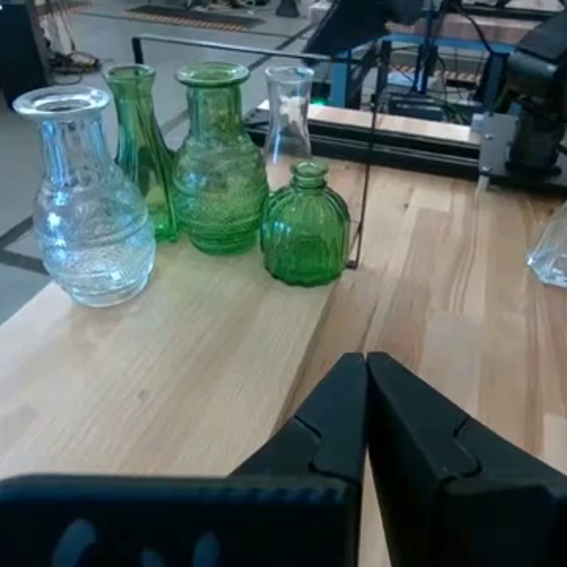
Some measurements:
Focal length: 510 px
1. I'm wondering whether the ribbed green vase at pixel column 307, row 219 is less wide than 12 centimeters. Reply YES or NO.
YES.
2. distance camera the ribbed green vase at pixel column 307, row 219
About 36.1 centimeters from the camera.
